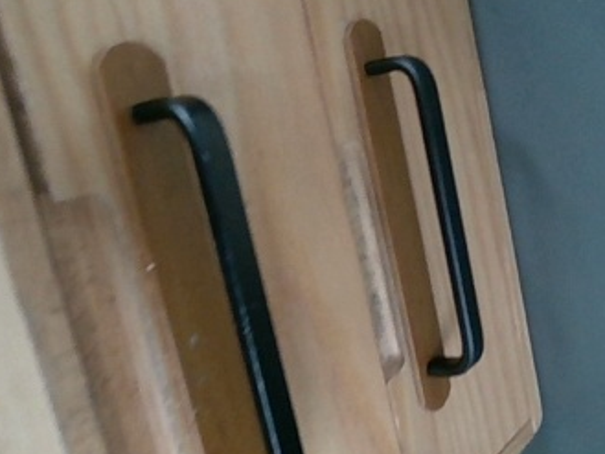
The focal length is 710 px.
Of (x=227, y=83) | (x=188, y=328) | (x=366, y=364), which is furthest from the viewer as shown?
(x=366, y=364)

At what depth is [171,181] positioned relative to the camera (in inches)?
10.02

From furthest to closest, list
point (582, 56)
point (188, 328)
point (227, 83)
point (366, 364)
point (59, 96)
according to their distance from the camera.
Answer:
point (582, 56), point (366, 364), point (227, 83), point (188, 328), point (59, 96)

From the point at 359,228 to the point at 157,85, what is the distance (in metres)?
0.13

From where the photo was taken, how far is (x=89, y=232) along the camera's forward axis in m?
0.23

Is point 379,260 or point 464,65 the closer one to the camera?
point 379,260

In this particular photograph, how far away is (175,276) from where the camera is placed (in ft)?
0.82

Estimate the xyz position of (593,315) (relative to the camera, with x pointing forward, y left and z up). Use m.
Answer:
(0.453, -0.190, -0.058)

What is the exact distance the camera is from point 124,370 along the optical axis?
0.24 m

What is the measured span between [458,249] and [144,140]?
0.17 meters

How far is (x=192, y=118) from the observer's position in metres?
0.23

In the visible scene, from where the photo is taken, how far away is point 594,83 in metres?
0.41

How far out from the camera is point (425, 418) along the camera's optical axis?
37.6 centimetres

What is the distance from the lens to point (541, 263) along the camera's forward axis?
1.532 feet

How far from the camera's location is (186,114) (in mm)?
230

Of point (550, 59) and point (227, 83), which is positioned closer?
point (227, 83)

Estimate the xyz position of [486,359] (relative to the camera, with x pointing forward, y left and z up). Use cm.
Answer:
(43.0, -11.3, -8.2)

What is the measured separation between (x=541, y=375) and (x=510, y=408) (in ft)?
0.17

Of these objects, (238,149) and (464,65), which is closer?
(238,149)

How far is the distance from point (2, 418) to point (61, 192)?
8.3cm

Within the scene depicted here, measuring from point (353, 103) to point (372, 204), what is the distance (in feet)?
0.17

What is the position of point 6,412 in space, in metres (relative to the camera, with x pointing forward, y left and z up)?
(0.240, 0.099, -0.062)

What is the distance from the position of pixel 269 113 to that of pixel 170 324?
0.10 metres
